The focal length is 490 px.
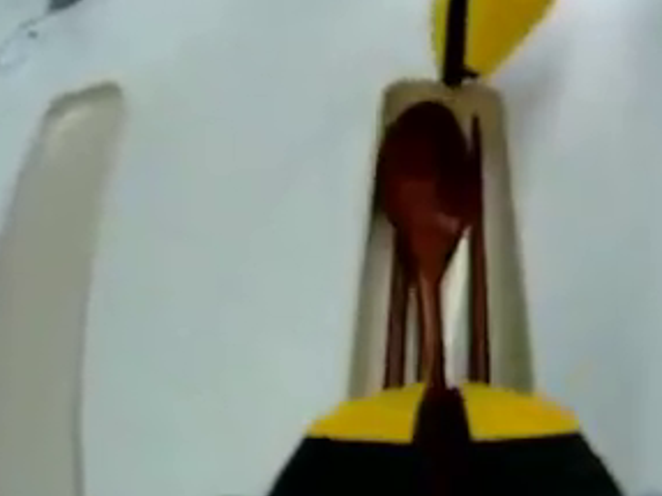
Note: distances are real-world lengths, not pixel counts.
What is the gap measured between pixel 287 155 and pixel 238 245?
0.050 metres

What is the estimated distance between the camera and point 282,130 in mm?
220

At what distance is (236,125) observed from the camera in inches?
8.87

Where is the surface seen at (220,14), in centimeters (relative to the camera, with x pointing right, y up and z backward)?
(-8.1, 15.0, -29.2)

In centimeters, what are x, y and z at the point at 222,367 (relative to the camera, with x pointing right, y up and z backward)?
(-3.8, -4.1, -15.8)

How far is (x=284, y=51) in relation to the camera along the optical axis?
0.846ft

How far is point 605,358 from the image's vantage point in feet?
0.468

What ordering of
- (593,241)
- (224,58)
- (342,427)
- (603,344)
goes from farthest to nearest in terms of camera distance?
1. (224,58)
2. (593,241)
3. (603,344)
4. (342,427)

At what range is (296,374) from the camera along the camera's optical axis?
0.155m

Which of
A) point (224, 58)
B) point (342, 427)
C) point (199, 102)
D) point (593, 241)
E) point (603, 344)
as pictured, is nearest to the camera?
point (342, 427)

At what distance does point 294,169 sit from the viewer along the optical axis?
0.206 metres

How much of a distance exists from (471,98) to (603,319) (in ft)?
0.360

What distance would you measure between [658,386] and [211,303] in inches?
6.28

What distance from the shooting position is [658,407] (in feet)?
0.424

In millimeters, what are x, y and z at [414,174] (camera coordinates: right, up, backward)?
(28, 25, -162)

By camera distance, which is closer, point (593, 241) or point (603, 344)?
point (603, 344)

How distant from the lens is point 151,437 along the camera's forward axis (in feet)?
0.477

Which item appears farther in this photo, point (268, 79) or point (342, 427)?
point (268, 79)

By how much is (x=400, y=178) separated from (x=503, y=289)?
5.2 cm

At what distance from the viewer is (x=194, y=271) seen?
7.12 inches

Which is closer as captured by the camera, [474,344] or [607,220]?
[474,344]

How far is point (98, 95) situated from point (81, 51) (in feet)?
0.220
